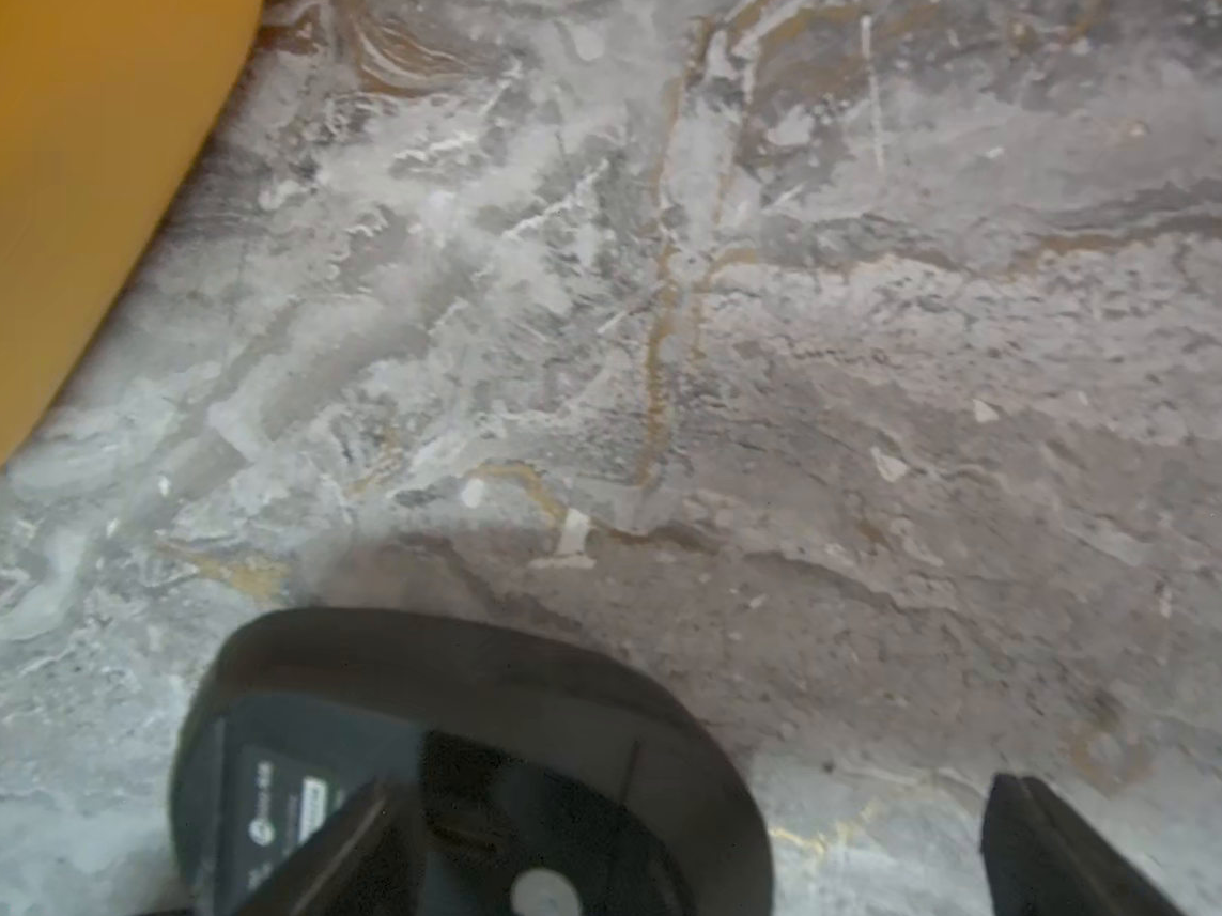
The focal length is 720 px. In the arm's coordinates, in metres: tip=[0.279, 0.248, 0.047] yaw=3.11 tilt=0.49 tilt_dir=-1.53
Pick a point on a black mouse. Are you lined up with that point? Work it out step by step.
Black mouse: at (491, 717)
Going straight down, the gripper lands at: (715, 789)
Gap right in the picture ≈ -0.031 m
Gap up in the picture ≈ 0.009 m
Picture right, in the arm's axes = (cos(yaw), sin(yaw)) = (cos(3.11), sin(3.11)) = (-1.000, 0.032)
Picture up, in the arm's axes = (-sin(yaw), cos(yaw)) = (-0.032, -1.000)
Move = gap right × picture right + gap up × picture up = -0.031 × (-1.000, 0.032) + 0.009 × (-0.032, -1.000) = (0.031, -0.010) m
Target = tip + move = (0.279, 0.248) + (0.031, -0.010) = (0.310, 0.238) m
Distance to move = √(0.031² + (-0.010)²) = 0.033 m
Lined up (within 0.02 m)? 0.033 ≥ 0.02, so no
